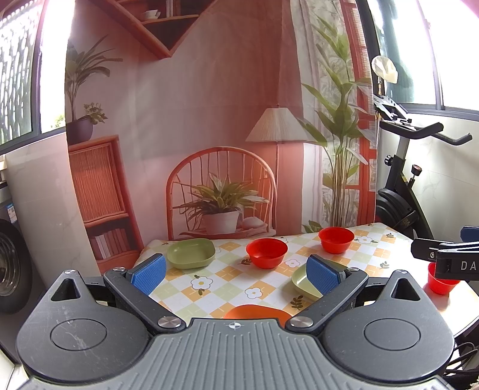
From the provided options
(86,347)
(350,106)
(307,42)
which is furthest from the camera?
(350,106)

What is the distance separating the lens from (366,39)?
1105mm

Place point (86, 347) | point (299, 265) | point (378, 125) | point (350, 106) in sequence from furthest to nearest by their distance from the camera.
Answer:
point (378, 125)
point (350, 106)
point (299, 265)
point (86, 347)

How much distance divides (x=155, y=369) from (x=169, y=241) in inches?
31.99

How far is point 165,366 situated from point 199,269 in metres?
0.61

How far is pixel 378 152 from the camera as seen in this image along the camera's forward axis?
1.21 metres

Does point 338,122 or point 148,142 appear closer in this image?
point 148,142

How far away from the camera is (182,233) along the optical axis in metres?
0.86

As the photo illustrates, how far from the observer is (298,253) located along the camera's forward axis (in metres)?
0.67

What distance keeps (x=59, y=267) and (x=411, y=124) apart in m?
2.15

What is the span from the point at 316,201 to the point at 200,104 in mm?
599

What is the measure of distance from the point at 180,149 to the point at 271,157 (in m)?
0.33

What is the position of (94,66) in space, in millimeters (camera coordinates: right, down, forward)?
(-489, -472, 553)

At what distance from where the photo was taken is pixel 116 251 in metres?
0.80

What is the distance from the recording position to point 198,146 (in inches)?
28.98

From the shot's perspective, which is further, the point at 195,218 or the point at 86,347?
the point at 195,218

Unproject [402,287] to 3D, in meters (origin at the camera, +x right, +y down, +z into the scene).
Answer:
(0.075, 0.038, 0.074)

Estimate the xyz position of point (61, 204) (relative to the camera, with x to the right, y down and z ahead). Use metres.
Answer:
(-0.976, 0.013, 0.983)

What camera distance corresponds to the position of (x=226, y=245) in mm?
759

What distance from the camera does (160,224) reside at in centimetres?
82.5

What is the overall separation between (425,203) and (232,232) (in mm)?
1096

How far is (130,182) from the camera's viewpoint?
0.73m

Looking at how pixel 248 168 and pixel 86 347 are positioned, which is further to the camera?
pixel 248 168
